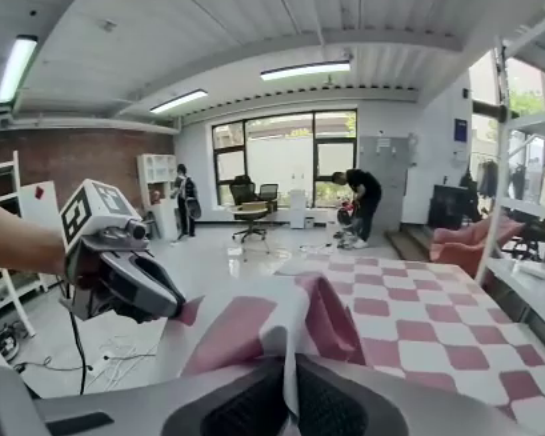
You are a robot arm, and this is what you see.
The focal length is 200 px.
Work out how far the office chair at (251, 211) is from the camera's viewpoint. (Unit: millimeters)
2676 millimeters.
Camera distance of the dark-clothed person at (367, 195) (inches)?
112.4 inches.
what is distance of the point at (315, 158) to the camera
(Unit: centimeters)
444.1 centimeters.
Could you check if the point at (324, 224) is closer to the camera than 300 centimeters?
No.
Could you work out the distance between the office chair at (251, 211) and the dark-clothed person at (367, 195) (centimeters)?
172.0 centimeters.
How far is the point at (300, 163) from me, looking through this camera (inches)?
179.4 inches.
